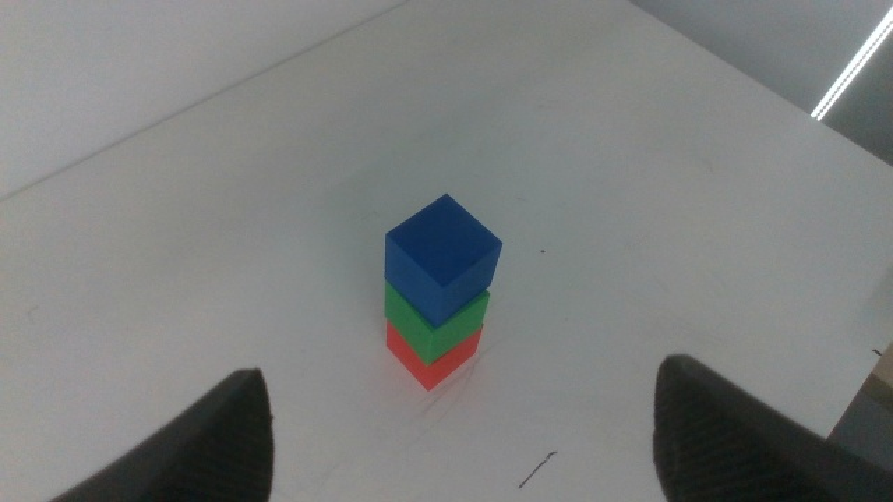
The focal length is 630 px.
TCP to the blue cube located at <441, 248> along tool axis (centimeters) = 23.2
